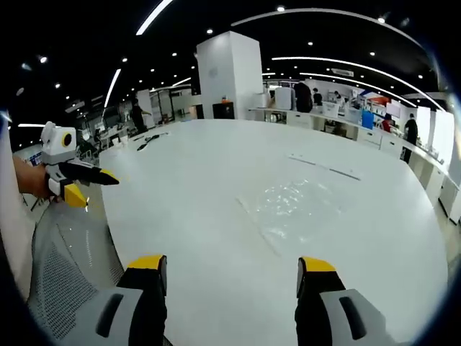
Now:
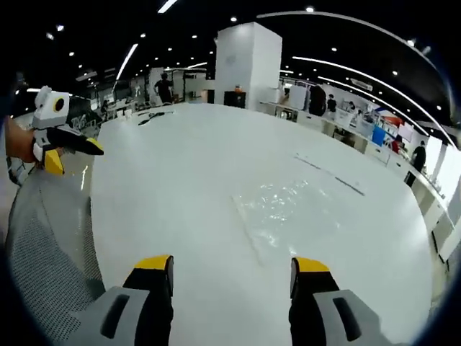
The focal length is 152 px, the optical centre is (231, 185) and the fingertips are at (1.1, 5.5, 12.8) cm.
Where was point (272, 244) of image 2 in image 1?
[283, 237]
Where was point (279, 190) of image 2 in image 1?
[281, 190]
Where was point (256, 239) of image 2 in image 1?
[268, 235]
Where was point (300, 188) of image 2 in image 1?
[300, 186]
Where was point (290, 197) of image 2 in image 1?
[292, 195]
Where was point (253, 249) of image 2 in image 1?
[268, 244]
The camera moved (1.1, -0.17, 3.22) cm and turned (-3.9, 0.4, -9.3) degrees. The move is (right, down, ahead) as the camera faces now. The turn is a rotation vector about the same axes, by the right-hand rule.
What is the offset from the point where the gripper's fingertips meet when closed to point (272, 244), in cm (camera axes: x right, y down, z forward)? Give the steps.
Match in image 1: (283, 237)
Lens distortion: too large to triangulate
Depth ≈ 20.5 cm
Right of the camera ≈ 6.0 cm
Down from the camera ≈ 8.7 cm
Offset = (right, down, depth) − fingertips = (6.0, 8.7, 20.5) − (1.1, 5.5, 12.8) = (4.9, 3.2, 7.7) cm
Between the fingers? no
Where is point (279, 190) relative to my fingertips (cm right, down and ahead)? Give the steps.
Match in image 1: (281, 190)
Lens distortion: small
Without the rotation = (281, 190) rotated by (3.9, -0.4, 9.3) degrees = (279, 188)
Disparity in y = 188 − 190 = -2 px, too small to triangulate
Depth ≈ 31.2 cm
Right of the camera ≈ 10.3 cm
Down from the camera ≈ 1.2 cm
Offset = (right, down, depth) − fingertips = (10.3, 1.2, 31.2) − (1.1, 5.5, 12.8) = (9.2, -4.3, 18.4) cm
Between the fingers? no
